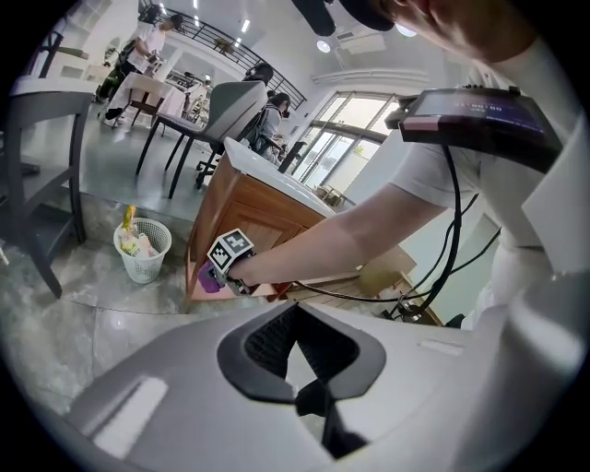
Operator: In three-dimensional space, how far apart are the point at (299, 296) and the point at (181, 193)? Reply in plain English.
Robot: I'd say 121.0 cm.
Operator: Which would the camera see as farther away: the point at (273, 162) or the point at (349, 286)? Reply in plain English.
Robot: The more distant is the point at (349, 286).
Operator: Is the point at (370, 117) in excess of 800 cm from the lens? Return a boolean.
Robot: False
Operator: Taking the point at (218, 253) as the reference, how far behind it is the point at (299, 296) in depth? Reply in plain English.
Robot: Around 81.9 cm, I think.
